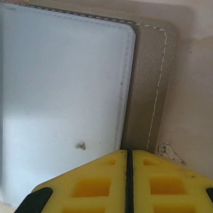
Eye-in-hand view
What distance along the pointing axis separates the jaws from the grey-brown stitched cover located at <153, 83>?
0.8 centimeters.
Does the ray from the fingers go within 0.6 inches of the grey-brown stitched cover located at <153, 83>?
No.
